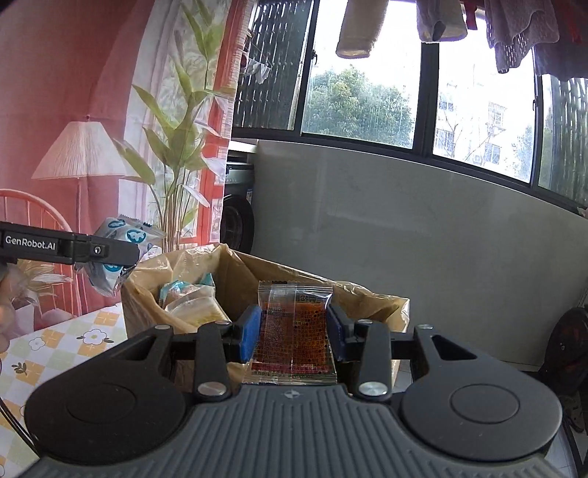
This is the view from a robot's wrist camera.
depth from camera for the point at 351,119 1438 mm
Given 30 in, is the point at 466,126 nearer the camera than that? no
